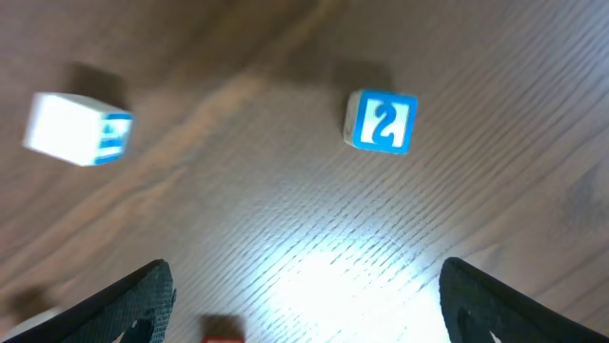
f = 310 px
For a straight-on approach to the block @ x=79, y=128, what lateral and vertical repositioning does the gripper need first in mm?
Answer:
112 to the left, 27 up
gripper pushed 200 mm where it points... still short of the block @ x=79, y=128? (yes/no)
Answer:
no
